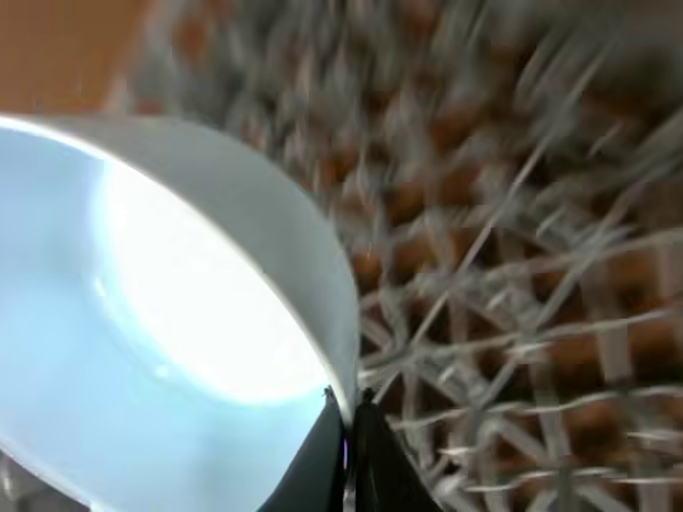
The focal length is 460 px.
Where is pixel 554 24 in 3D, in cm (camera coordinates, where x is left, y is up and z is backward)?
(-11.4, 12.3, -24.2)

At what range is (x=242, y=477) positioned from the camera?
0.449 feet

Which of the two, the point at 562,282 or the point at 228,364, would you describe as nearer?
the point at 228,364

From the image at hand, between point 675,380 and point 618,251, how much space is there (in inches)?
2.54

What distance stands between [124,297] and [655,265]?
23.0 cm

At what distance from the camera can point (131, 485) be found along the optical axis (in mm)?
137

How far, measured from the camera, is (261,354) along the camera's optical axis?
138 millimetres

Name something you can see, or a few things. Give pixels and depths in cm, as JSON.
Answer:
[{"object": "light-blue bowl", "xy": [86, 313], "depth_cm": 14.5}]

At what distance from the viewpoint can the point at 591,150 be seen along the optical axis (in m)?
0.234

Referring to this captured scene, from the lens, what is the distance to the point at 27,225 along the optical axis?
0.416ft

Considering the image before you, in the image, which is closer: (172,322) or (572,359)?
(172,322)

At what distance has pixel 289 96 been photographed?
31.7cm

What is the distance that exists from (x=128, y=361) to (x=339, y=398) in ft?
0.315

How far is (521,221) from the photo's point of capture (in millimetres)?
250

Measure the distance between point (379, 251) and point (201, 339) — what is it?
163mm

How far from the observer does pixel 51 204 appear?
0.125m

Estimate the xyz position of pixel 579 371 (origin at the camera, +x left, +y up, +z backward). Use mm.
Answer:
(-120, -58, -229)

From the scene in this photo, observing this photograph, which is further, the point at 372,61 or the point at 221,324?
the point at 372,61
